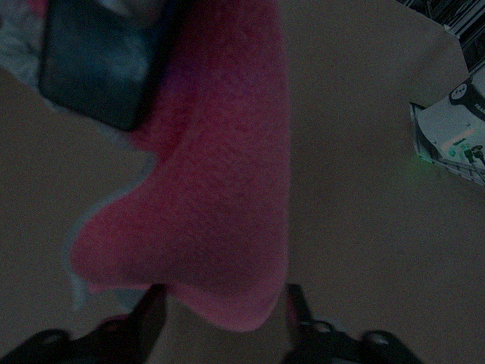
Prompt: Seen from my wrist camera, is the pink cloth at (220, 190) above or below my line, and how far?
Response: Viewed through the wrist-mounted camera, the pink cloth at (220, 190) is displaced vertically from the gripper's boresight by 68 mm up.

